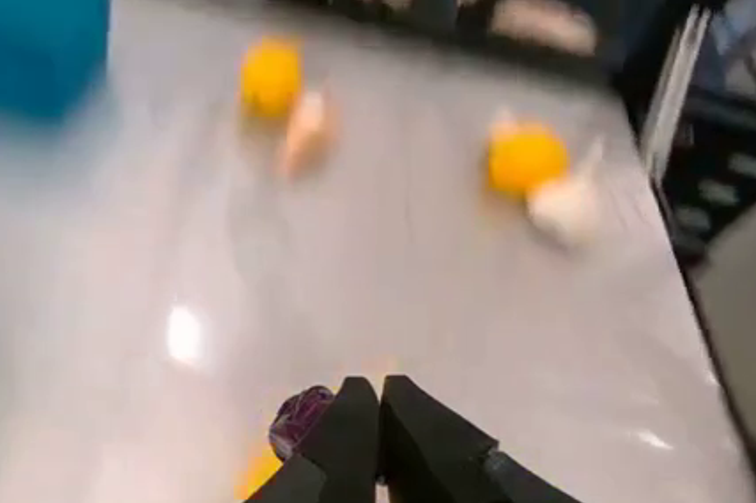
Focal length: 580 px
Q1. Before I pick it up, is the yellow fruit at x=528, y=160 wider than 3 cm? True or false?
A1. True

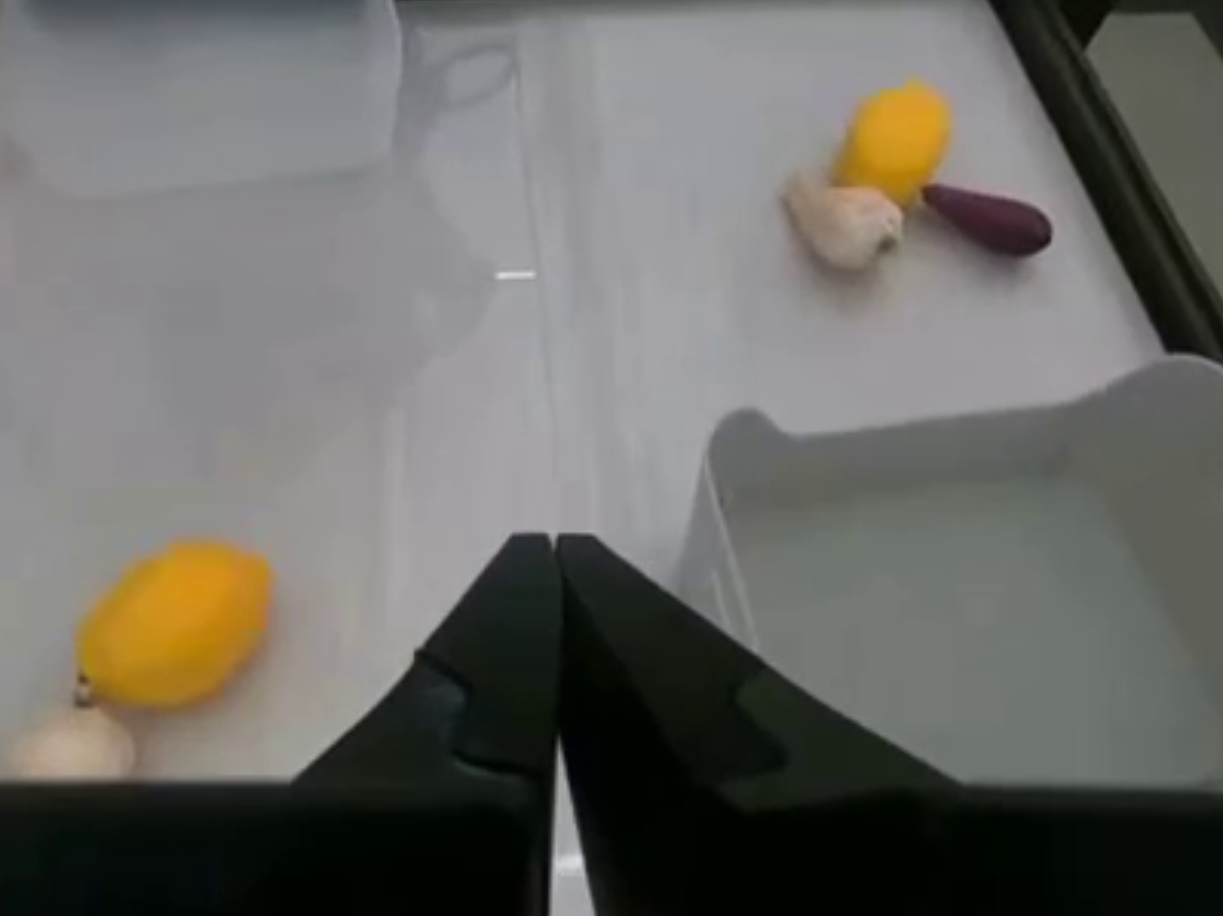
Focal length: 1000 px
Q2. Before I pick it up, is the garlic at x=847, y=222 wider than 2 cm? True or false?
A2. True

